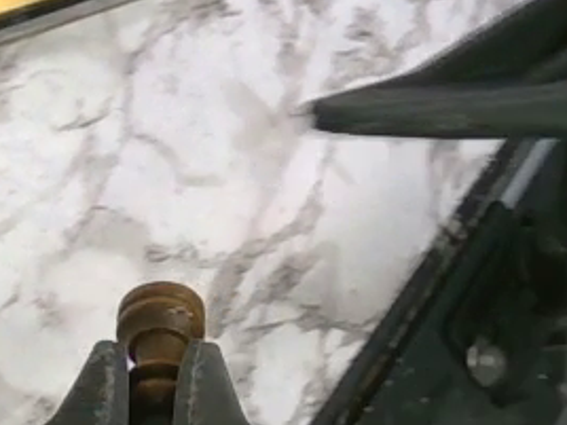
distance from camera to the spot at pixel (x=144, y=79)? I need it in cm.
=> 44.0
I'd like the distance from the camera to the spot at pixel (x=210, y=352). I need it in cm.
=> 13.5
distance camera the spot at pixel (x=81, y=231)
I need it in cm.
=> 40.6
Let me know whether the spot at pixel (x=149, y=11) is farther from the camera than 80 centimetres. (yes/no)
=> No.
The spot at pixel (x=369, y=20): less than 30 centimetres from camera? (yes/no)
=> No.
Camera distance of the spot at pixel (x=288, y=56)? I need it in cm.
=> 50.3
